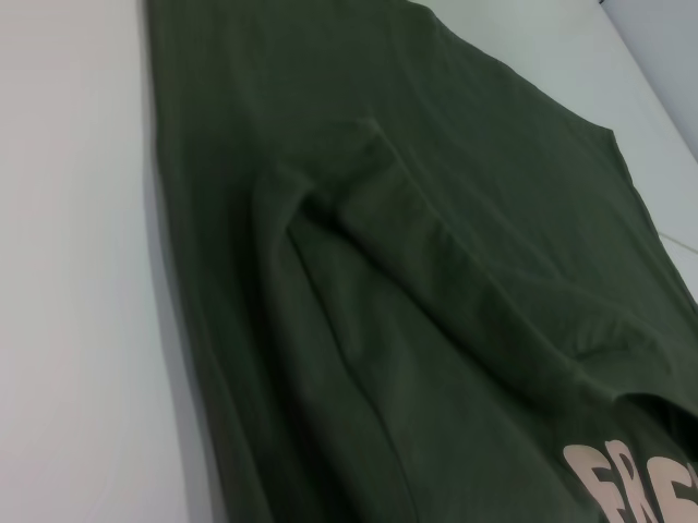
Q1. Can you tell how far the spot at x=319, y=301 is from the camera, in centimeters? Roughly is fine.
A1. about 25 centimeters

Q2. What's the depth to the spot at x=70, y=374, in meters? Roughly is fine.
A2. about 0.18 meters

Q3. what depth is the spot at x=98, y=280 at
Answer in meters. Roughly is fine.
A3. about 0.20 meters

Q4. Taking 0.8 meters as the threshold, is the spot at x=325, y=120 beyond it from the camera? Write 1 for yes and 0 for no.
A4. 0

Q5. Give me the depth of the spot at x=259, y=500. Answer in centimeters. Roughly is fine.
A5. about 20 centimeters

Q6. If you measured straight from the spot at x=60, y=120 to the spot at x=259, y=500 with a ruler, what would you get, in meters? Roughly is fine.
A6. about 0.14 meters

